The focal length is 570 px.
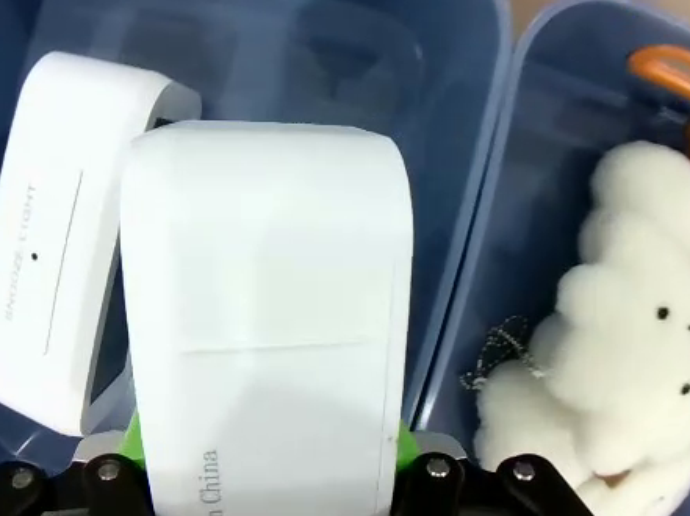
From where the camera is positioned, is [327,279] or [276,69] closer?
[327,279]

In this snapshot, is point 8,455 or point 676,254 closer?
point 676,254

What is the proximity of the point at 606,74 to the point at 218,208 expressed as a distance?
0.662 ft

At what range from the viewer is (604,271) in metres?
0.202

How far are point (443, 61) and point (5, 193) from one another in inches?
6.55

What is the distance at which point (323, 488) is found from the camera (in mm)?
95

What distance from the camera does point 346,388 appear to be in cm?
9.1

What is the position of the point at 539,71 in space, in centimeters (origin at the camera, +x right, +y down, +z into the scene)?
(8.7, -8.2, 23.2)

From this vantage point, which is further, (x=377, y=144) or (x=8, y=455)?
(x=8, y=455)

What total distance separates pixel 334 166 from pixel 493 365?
0.199 m

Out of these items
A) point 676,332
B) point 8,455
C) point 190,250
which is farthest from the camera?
point 8,455

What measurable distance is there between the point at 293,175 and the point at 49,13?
21.3 cm

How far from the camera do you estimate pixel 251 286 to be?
83 millimetres

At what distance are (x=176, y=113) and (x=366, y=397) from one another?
0.453 ft

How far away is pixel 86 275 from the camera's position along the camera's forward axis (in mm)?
171

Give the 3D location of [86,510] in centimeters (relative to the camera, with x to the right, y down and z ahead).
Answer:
(-4.6, 4.7, 8.9)

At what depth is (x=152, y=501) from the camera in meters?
0.090

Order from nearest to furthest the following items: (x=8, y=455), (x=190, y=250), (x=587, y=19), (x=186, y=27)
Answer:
(x=190, y=250) → (x=587, y=19) → (x=186, y=27) → (x=8, y=455)

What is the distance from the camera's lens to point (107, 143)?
163mm

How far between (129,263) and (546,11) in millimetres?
137

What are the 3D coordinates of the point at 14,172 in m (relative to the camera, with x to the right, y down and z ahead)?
(-0.109, -0.027, 0.163)

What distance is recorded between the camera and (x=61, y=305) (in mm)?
172

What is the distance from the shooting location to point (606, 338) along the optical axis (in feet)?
0.631
